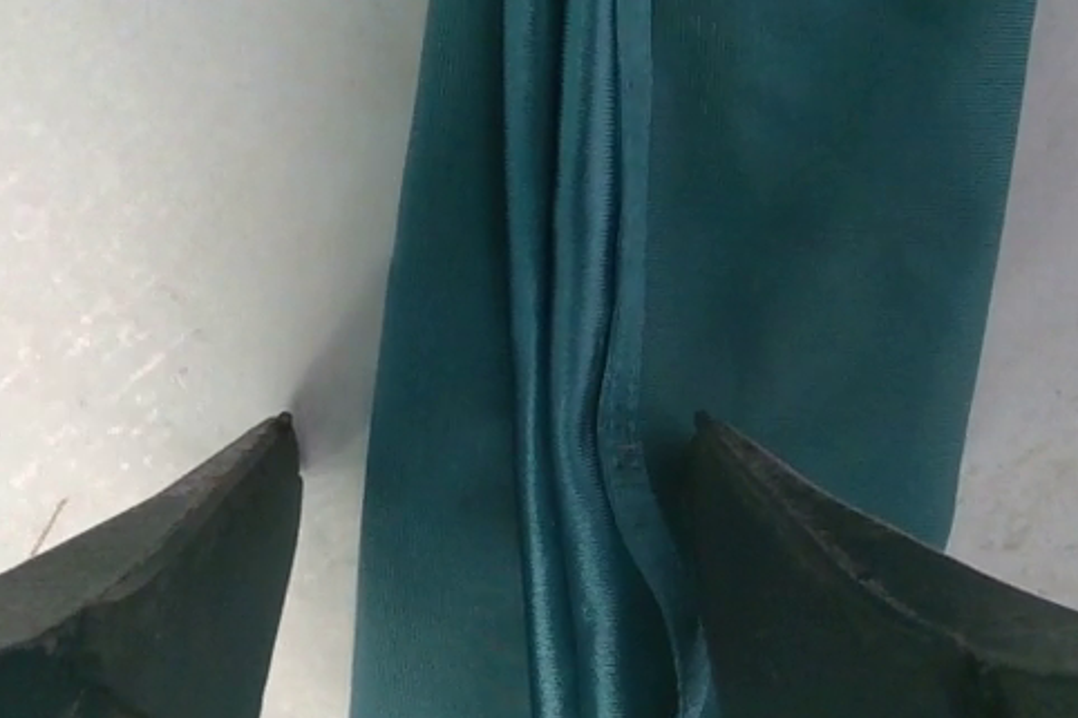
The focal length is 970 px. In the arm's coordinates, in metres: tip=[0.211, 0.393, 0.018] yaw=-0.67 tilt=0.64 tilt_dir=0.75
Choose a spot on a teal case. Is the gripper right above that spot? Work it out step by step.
Teal case: at (797, 128)
Spot straight below the gripper: (490, 438)
Gap right in the image ~ 0.049 m
Gap up in the image ~ 0.046 m
Image right, in the arm's axes = (cos(yaw), sin(yaw)) = (cos(-0.67), sin(-0.67)) = (0.784, -0.621)
Image up, in the arm's axes = (-sin(yaw), cos(yaw)) = (0.621, 0.784)
Move = gap right * image right + gap up * image up = 0.049 * (0.784, -0.621) + 0.046 * (0.621, 0.784) = (0.067, 0.006) m
Goal = tip + move = (0.211, 0.393) + (0.067, 0.006) = (0.278, 0.399) m
Length of the move = sqrt(0.067**2 + 0.006**2) = 0.067 m
Lined up (within 0.02 m)? 0.067 >= 0.02, so no
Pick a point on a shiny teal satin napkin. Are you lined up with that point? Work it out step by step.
Shiny teal satin napkin: at (797, 240)
Spot straight below the gripper: (490, 438)
Gap right in the image ~ 0.050 m
Gap up in the image ~ 0.030 m
Image right, in the arm's axes = (cos(yaw), sin(yaw)) = (cos(-0.67), sin(-0.67)) = (0.784, -0.621)
Image up, in the arm's axes = (-sin(yaw), cos(yaw)) = (0.621, 0.784)
Move = gap right * image right + gap up * image up = 0.050 * (0.784, -0.621) + 0.030 * (0.621, 0.784) = (0.058, -0.008) m
Goal = tip + move = (0.211, 0.393) + (0.058, -0.008) = (0.269, 0.385) m
Length of the move = sqrt(0.058**2 + (-0.008)**2) = 0.059 m
Lined up (within 0.02 m)? 0.059 >= 0.02, so no
